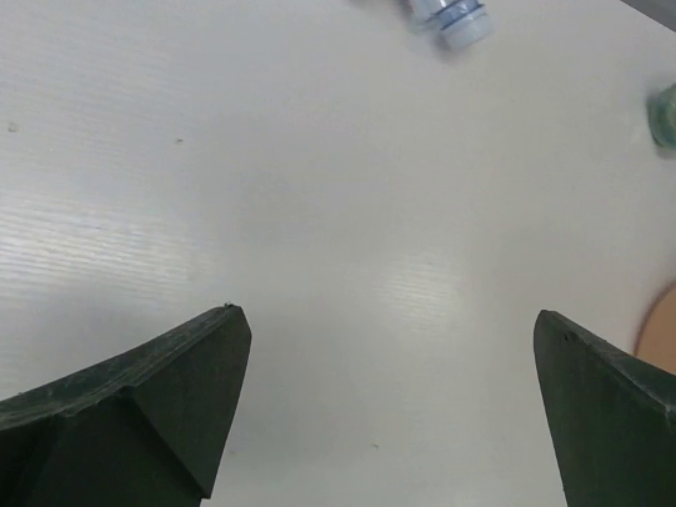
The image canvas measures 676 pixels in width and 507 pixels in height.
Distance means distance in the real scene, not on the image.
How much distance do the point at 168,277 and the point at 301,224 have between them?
0.272 feet

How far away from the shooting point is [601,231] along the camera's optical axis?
446 mm

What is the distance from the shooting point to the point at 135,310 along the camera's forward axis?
29.9 cm

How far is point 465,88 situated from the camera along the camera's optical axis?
0.396 meters

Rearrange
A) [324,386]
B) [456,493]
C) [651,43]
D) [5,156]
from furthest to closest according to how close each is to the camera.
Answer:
[651,43], [456,493], [324,386], [5,156]

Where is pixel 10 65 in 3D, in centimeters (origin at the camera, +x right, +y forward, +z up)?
(-15.8, 28.4, 9.1)

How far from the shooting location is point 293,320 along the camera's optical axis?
1.093ft

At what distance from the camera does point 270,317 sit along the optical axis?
0.328 meters

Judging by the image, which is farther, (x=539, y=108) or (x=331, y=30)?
(x=539, y=108)

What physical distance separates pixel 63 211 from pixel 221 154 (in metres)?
0.086

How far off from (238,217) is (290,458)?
146mm

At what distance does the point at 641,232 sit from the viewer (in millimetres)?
468

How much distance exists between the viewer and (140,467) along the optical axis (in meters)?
0.096

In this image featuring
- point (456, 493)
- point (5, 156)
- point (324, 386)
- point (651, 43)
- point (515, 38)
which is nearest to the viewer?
point (5, 156)

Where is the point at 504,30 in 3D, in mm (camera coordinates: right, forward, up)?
(131, 414, 176)

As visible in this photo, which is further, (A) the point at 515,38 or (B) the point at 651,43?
(B) the point at 651,43

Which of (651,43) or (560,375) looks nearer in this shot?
(560,375)

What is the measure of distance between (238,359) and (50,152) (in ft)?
0.655

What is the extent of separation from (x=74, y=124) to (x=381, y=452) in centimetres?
26.1

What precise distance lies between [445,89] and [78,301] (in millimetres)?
271

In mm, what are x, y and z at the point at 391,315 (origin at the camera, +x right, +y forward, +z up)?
(37, 360, -41)

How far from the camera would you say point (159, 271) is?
1.002 feet

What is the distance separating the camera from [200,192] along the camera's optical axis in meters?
0.316
